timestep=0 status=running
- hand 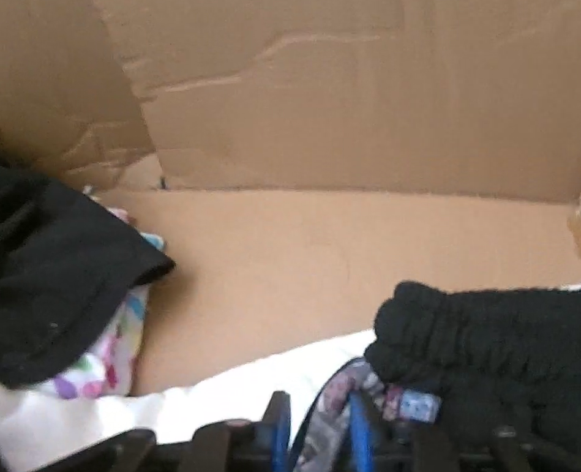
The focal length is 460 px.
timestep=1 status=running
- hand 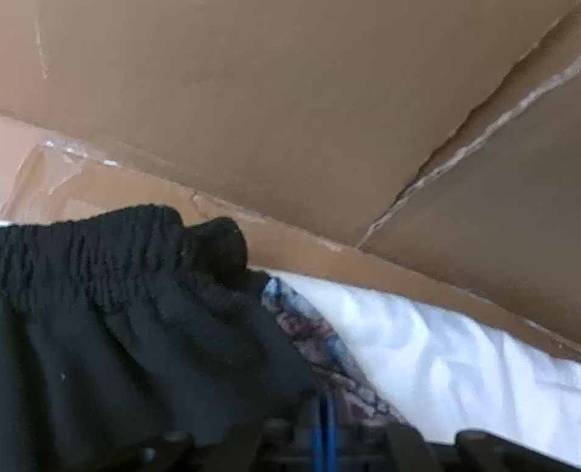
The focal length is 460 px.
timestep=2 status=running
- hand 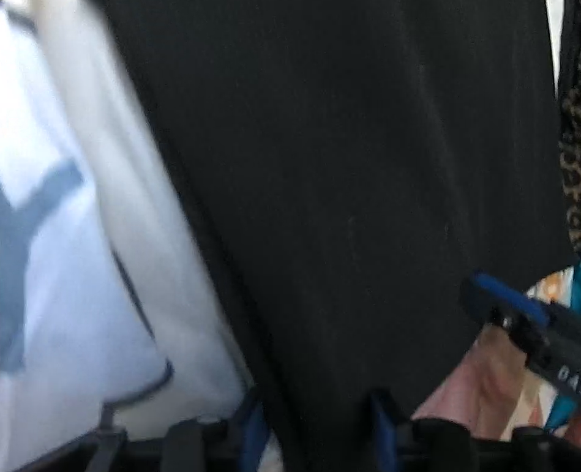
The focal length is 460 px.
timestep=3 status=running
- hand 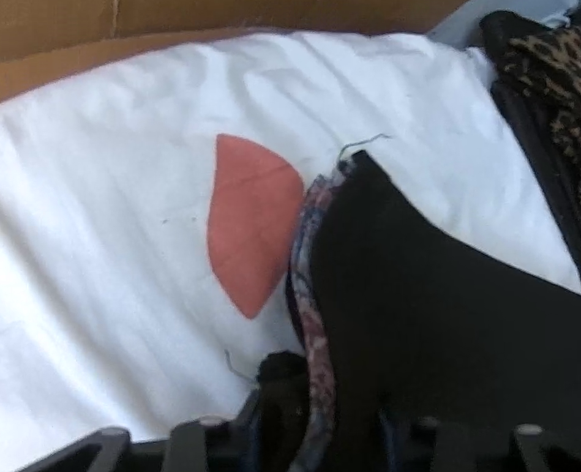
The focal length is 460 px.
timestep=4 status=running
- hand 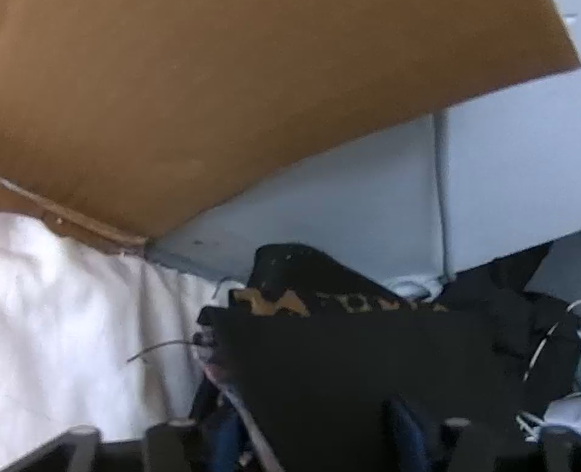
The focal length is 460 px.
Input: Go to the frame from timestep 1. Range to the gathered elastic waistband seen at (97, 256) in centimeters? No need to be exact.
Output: 17 cm.
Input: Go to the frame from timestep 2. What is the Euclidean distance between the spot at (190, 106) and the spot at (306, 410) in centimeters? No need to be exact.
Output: 10 cm.
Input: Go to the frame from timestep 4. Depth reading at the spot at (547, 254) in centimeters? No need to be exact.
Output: 50 cm.
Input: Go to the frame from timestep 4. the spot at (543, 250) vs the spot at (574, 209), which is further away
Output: The spot at (543, 250).
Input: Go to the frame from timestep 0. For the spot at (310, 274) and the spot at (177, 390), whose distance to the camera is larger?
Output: The spot at (310, 274).
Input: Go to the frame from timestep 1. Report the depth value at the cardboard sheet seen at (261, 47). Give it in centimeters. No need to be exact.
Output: 17 cm.
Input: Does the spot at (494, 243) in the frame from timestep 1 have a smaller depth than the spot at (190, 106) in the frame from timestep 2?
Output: No.
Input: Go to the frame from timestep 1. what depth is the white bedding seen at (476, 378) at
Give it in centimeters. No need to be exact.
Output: 22 cm.
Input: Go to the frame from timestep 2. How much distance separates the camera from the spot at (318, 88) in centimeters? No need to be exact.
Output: 15 cm.
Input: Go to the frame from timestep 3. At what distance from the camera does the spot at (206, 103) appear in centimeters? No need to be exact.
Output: 20 cm.
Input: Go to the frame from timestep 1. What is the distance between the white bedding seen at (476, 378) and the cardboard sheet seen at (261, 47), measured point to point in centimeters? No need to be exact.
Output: 20 cm.
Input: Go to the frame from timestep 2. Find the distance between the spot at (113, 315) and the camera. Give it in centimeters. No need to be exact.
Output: 11 cm.
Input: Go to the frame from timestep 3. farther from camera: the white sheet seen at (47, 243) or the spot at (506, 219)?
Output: The spot at (506, 219).
